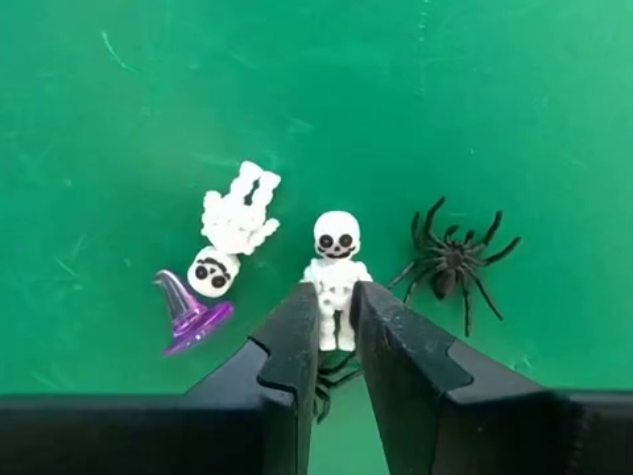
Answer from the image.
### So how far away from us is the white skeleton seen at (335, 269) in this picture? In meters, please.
0.106 meters

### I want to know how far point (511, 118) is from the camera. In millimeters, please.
104 millimeters

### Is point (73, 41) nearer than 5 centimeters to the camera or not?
No

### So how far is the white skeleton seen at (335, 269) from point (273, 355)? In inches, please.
1.6 inches

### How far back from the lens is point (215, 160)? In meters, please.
0.110 meters

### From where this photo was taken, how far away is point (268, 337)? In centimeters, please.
7.5 centimeters

